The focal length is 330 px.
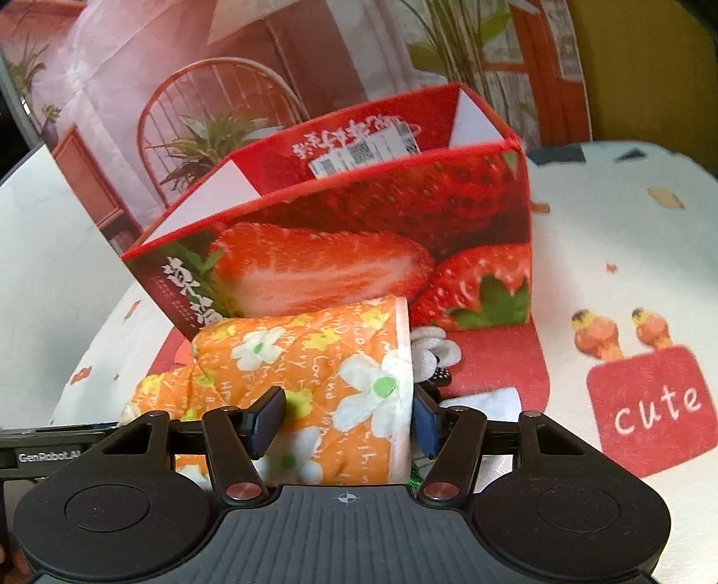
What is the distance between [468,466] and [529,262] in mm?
151

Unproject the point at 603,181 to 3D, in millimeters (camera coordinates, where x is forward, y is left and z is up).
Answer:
(284, -307, 159)

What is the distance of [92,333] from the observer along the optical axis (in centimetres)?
101.4

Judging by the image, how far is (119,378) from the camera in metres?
0.36

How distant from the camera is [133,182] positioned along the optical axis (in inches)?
26.11

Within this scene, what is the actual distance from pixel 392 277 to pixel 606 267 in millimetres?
185

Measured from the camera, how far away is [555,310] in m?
0.21

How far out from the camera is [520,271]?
18.0 centimetres

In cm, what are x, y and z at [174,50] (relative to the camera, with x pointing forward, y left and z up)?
(42.6, 32.4, 50.5)

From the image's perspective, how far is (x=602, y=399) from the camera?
151mm

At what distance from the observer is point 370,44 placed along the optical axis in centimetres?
41.2

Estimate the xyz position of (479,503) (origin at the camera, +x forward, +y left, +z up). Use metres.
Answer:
(0.051, -0.025, -0.034)

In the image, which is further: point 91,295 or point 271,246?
point 91,295

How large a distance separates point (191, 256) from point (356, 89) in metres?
0.45

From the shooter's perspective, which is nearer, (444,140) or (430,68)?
(444,140)

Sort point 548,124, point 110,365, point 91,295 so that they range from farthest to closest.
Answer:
1. point 91,295
2. point 548,124
3. point 110,365

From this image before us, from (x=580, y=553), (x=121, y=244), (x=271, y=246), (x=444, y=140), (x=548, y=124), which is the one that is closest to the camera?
(x=580, y=553)

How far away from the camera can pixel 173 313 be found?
28.5 cm

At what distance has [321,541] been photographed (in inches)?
1.77

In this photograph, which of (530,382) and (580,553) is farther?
(530,382)

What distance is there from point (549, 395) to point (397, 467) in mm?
117

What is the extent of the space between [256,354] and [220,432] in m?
0.10

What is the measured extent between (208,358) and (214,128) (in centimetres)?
56.3
